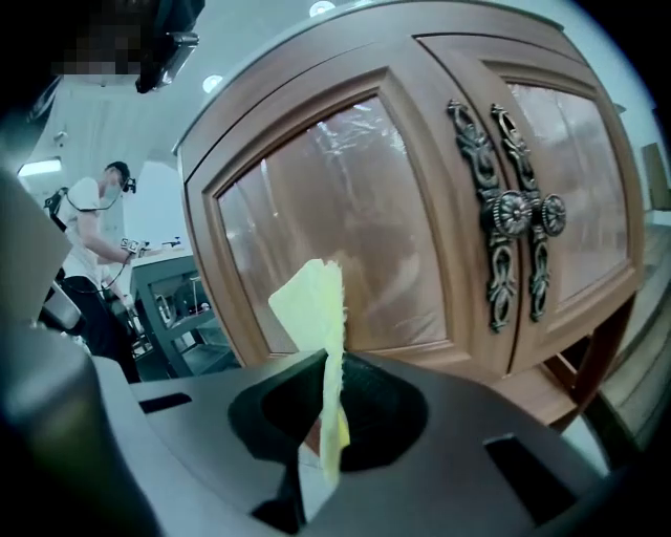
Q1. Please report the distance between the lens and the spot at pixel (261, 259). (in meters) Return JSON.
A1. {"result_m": 0.128}

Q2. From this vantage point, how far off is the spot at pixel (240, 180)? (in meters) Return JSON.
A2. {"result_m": 0.118}

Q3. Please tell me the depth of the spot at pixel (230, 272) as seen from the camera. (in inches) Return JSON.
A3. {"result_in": 5.6}

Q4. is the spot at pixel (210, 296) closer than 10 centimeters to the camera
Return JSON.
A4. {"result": false}

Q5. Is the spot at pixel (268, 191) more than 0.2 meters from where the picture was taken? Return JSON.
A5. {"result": false}

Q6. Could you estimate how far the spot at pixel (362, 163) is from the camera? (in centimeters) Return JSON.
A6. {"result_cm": 8.5}

